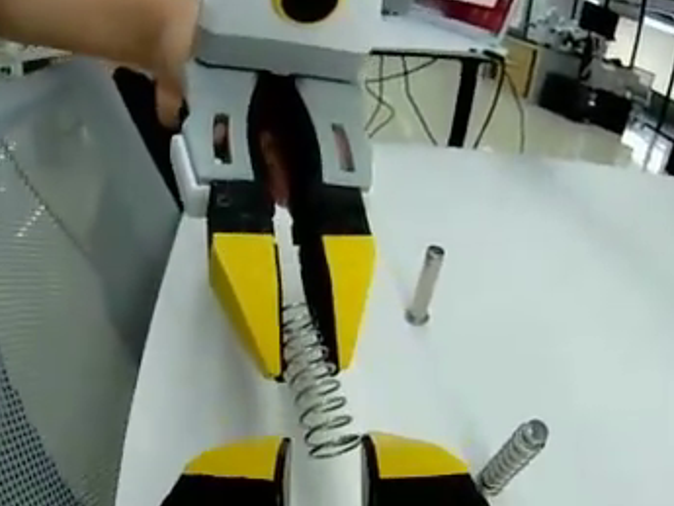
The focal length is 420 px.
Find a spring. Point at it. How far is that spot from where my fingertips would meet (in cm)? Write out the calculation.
Where the fingertips would meet: at (322, 448), depth: about 12.5 cm
Spring: at (305, 356), depth: about 13.0 cm
Ahead = object depth - fingertip depth = 13.0 - 12.5 = 0.5 cm
Right of the fingertips: about -0.5 cm
Down from the fingertips: about -3.1 cm
Total distance = sqrt(ahead^2 + right^2 + down^2) = sqrt(0.5^2 + (-0.5)^2 + (-3.1)^2) = 3.2 cm
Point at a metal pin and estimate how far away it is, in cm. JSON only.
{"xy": [419, 311], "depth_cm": 27.4}
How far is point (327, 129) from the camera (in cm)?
16.6
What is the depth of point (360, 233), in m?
0.153
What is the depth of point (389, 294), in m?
0.305
